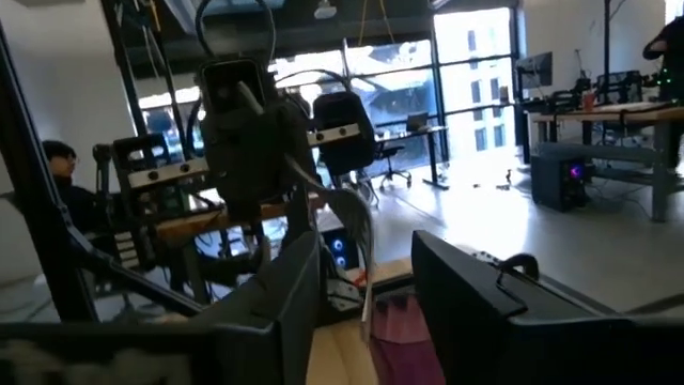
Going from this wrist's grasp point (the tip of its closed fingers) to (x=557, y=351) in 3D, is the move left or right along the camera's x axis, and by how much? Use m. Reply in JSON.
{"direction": "right", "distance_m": 0.019}

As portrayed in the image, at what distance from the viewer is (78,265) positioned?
19.95 inches

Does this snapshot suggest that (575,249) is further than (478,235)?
No

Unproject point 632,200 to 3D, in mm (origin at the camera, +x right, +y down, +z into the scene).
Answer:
(2570, 96, 3015)

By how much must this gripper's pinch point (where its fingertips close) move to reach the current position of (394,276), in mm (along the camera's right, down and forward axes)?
(103, 158, 599)

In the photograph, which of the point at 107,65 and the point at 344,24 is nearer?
the point at 107,65

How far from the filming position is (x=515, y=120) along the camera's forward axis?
490.9 centimetres

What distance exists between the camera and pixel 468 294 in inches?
2.75

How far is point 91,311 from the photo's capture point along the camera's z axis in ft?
1.728

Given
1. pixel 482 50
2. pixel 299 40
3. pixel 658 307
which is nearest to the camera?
pixel 658 307

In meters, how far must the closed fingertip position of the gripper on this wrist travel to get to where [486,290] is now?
0.045

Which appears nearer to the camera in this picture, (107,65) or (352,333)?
(352,333)

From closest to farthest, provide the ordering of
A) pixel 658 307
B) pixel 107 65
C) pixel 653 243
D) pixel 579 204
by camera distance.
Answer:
pixel 658 307 < pixel 653 243 < pixel 579 204 < pixel 107 65

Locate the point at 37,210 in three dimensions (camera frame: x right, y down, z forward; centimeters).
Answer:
(-41.7, 2.9, 47.7)

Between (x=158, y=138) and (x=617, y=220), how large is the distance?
3453mm

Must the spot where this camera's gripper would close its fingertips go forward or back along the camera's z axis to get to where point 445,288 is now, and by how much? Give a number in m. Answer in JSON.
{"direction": "back", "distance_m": 0.028}

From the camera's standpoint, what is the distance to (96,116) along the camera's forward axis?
3485 mm

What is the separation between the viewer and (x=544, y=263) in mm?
2311

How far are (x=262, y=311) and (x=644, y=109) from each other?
11.522 ft

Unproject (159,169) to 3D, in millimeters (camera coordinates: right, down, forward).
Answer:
(-120, -13, 231)

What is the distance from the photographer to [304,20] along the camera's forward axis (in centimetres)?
461.1

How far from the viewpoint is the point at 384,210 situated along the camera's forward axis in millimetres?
4071

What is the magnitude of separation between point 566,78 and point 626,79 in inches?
27.11

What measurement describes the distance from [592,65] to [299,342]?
5.105 meters

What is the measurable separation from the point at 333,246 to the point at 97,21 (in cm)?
329.9

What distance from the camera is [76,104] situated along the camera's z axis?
342.7cm

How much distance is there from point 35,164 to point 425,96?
16.647 ft
